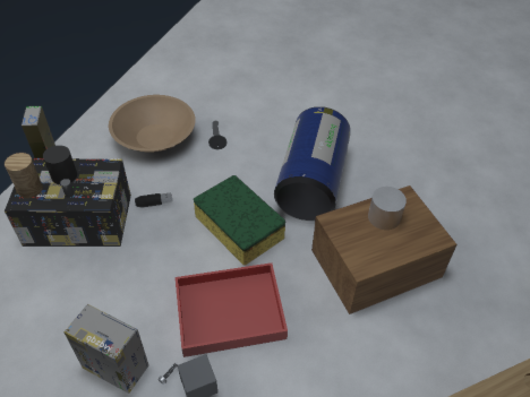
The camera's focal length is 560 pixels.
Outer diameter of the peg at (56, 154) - 2.5 centimeters
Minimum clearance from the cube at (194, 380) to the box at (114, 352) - 3.0 centimeters
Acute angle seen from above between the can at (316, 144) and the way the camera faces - 13°
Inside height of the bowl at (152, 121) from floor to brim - 2.4 centimeters
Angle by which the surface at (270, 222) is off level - 1°
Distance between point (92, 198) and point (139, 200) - 6.7 centimeters
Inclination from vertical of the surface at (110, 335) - 90°
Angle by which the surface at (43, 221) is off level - 90°
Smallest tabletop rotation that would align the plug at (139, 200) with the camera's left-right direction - 12°
